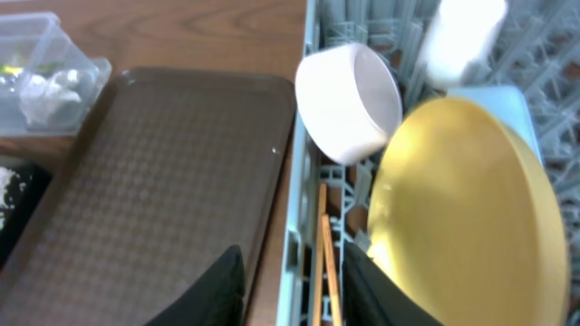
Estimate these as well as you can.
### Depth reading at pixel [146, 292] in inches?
12.6

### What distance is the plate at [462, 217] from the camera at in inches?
7.4

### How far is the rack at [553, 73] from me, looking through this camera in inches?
12.7

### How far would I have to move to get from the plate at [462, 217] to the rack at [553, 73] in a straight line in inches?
10.4

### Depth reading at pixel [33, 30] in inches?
16.4

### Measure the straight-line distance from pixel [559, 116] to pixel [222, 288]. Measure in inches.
15.3

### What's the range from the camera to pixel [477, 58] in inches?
11.4

